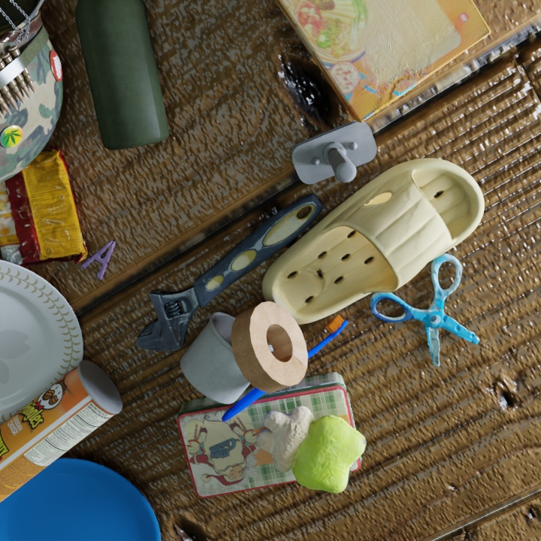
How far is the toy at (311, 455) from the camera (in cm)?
77.0
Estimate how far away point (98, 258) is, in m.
0.789
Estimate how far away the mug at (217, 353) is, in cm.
78.7
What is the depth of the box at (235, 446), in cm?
82.1
